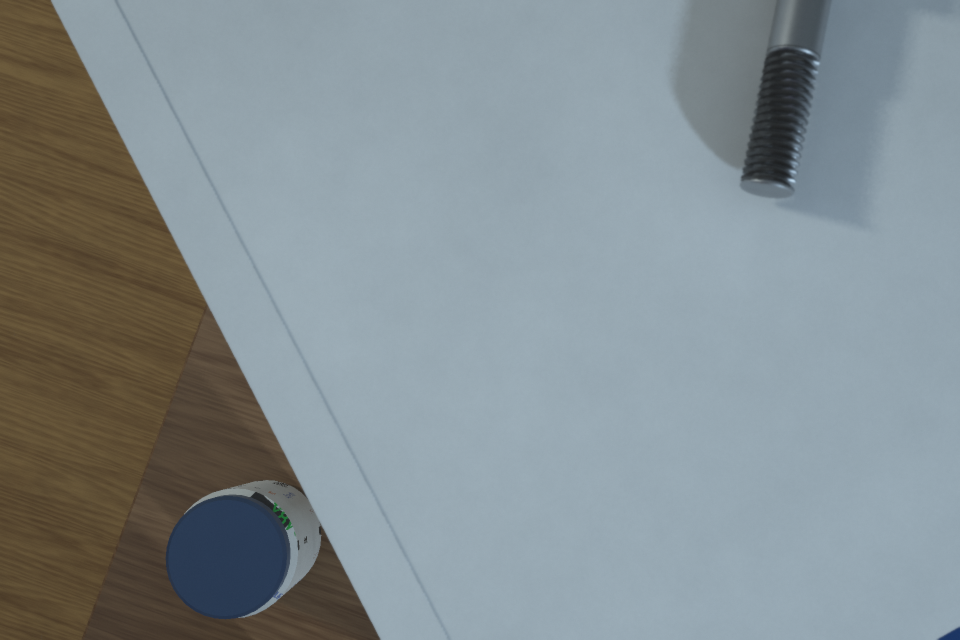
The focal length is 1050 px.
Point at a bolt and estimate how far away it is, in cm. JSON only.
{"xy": [785, 97], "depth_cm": 22.5}
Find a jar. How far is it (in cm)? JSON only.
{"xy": [242, 548], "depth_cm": 55.7}
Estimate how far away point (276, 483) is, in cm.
65.0
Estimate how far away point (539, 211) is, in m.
0.24
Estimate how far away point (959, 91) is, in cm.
23.9
